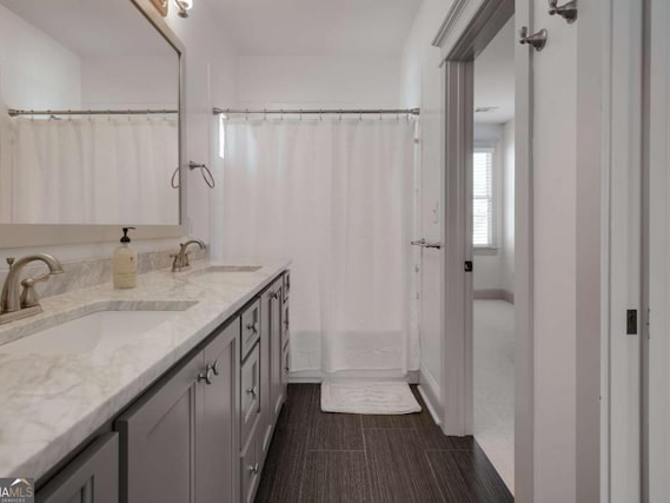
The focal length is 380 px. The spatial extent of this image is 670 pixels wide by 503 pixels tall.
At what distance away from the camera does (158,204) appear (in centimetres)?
184

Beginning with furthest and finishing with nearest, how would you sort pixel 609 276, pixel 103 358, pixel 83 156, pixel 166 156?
pixel 166 156
pixel 83 156
pixel 609 276
pixel 103 358

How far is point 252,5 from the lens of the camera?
8.13 feet

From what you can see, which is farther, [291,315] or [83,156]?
[291,315]

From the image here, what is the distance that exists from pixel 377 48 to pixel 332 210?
1.45m

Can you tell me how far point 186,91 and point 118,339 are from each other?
156 centimetres

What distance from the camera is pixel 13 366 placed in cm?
58

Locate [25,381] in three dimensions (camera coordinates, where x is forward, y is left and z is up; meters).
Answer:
(0.52, 0.43, -0.18)

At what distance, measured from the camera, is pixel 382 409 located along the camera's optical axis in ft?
7.52

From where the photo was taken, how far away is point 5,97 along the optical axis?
99 cm

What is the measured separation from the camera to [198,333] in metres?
0.78

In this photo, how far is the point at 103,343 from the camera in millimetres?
1076

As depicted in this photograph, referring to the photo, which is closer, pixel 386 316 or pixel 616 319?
pixel 616 319

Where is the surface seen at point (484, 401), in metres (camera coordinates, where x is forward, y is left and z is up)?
(2.39, -0.94, -0.94)

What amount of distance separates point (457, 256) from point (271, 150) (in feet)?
4.87

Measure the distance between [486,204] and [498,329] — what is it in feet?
7.51

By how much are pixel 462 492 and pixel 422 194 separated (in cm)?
172

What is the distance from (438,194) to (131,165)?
1.54 meters

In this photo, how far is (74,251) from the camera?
129 cm

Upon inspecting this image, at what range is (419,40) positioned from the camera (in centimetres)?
252

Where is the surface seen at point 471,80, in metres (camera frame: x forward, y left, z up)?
(1.96, -0.71, 0.89)

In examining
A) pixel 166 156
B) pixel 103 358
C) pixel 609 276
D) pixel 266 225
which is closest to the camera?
pixel 103 358
